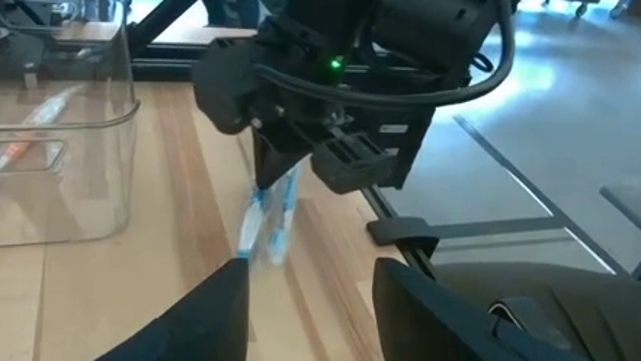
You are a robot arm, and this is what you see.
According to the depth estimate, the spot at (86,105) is 1.6 ft from the camera.
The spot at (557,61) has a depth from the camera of 12.4 ft.
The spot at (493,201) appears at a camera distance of 6.6 ft.
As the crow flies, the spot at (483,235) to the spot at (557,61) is 8.4 ft.
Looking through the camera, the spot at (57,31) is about 1.5 ft away.
